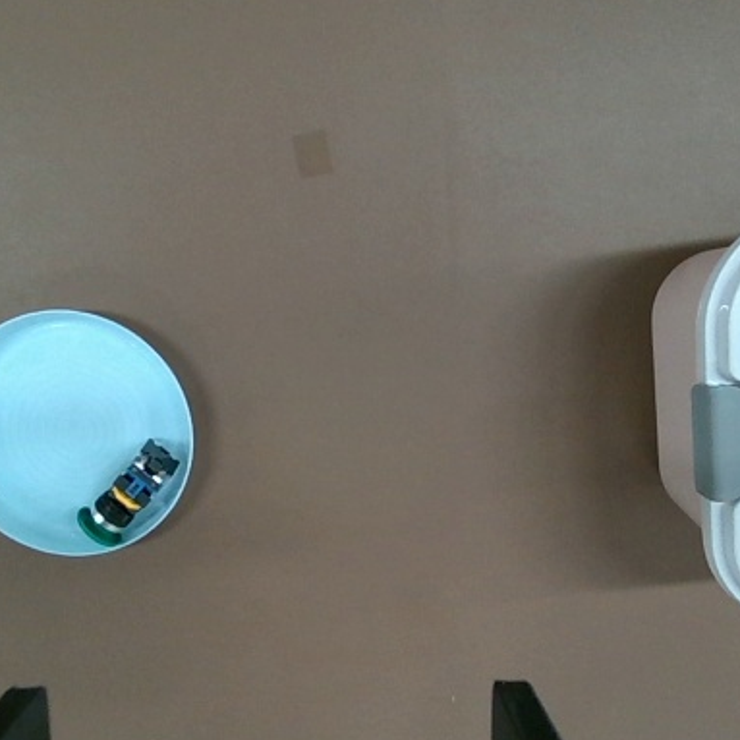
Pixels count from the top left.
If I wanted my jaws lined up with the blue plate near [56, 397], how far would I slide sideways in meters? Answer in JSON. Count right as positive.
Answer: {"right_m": -0.190}
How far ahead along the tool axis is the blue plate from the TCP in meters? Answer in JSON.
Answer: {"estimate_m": 0.402}
